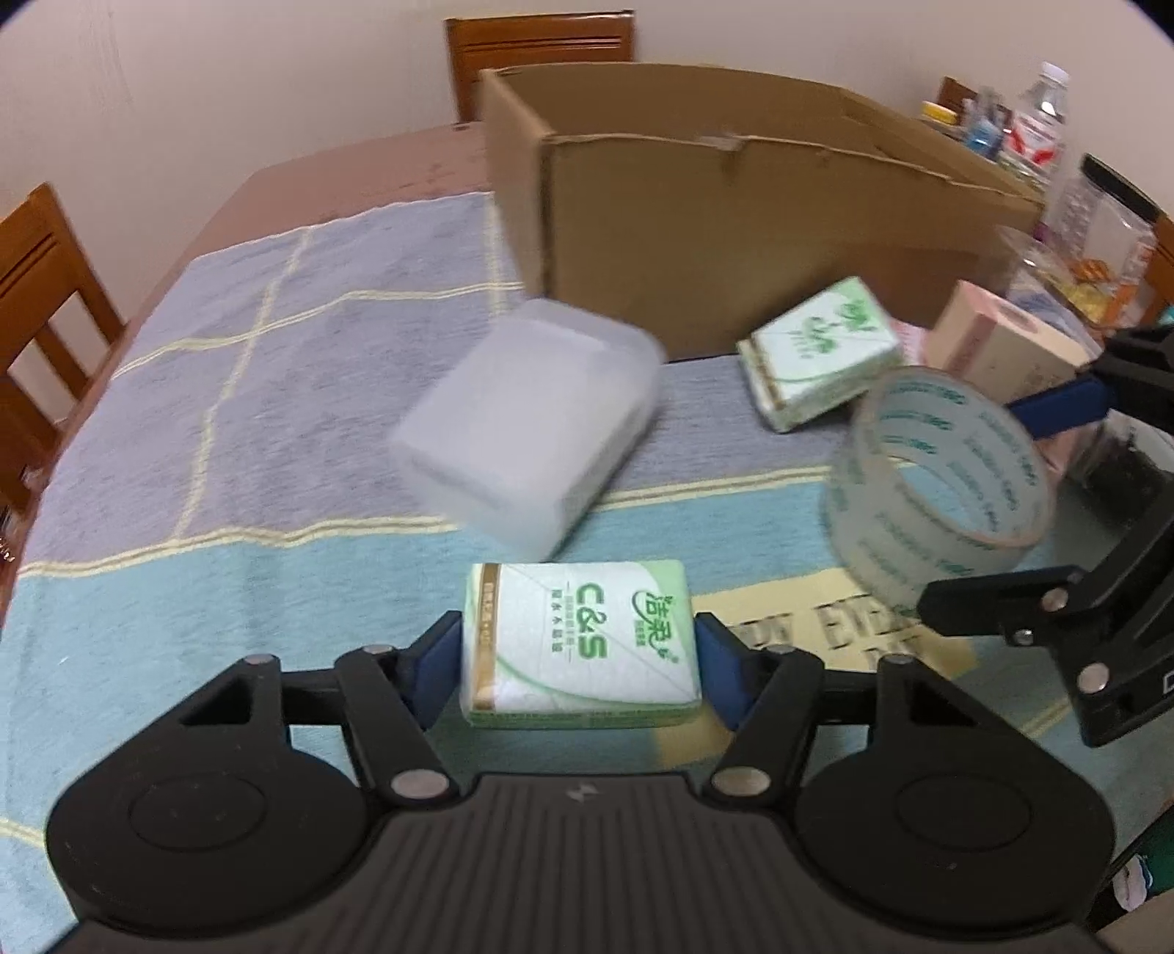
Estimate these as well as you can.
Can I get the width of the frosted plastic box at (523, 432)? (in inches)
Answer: 3.5 in
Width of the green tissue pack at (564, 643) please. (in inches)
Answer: 2.3 in
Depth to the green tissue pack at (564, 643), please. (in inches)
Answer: 5.3 in
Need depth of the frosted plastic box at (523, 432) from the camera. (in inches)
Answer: 6.3 in
